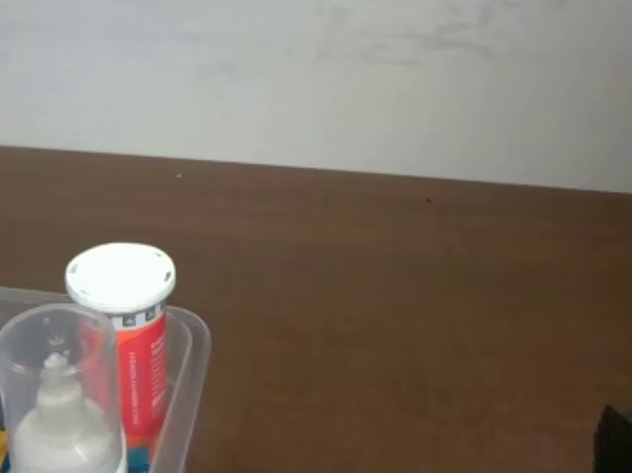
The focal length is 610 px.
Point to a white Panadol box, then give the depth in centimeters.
I can't see the white Panadol box here.
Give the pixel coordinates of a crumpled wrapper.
No crumpled wrapper in view, so I can't say.
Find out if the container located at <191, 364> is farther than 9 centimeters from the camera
yes
